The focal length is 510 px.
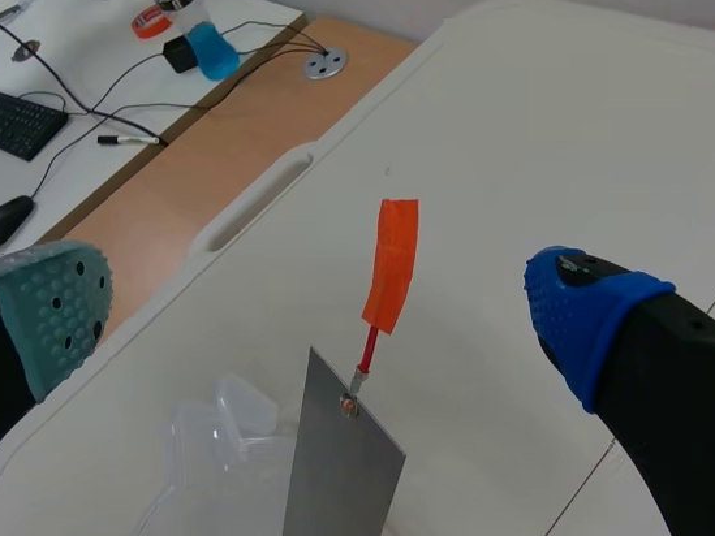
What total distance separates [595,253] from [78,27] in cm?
130.1

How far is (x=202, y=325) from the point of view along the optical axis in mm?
328

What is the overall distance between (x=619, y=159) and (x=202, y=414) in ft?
0.94

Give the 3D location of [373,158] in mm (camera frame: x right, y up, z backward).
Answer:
(11, 78, -359)

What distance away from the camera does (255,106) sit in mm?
811

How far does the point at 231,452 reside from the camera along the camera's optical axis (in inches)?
11.01

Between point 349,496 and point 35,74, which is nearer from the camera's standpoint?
point 349,496

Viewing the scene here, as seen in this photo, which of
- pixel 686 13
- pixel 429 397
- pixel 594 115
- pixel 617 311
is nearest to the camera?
pixel 617 311

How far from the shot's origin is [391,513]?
0.788 ft

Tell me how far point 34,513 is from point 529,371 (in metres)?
0.29

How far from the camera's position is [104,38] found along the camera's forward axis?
1088 millimetres

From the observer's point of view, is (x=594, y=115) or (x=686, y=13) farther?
(x=686, y=13)

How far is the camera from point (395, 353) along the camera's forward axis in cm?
28.2

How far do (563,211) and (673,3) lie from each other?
1.076 ft

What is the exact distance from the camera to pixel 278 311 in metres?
0.32

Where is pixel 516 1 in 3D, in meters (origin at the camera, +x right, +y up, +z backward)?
(0.128, 0.215, -0.400)

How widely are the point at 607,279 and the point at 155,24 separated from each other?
1.16 meters

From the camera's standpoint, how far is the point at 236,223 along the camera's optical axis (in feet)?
1.23

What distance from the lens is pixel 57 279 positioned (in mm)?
94

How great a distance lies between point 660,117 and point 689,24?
0.25m

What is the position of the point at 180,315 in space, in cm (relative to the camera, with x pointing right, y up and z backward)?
(-11.6, -3.1, -33.7)

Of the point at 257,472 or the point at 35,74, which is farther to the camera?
the point at 35,74

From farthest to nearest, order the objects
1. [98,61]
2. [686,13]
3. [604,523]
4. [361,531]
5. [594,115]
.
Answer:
[98,61] → [686,13] → [594,115] → [604,523] → [361,531]
